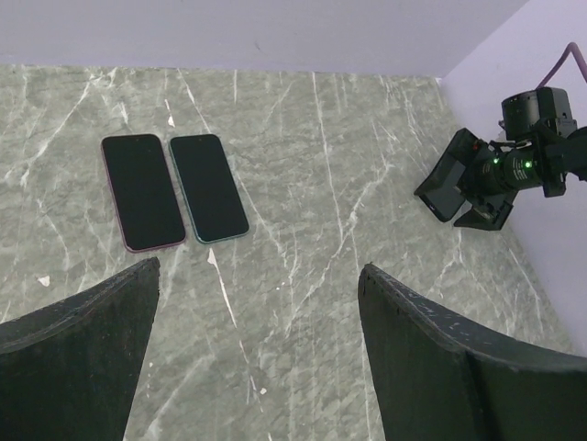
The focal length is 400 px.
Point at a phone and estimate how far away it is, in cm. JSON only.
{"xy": [133, 155], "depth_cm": 47.8}
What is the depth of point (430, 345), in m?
0.080
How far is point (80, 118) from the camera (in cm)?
47.7
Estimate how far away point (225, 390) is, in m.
0.428
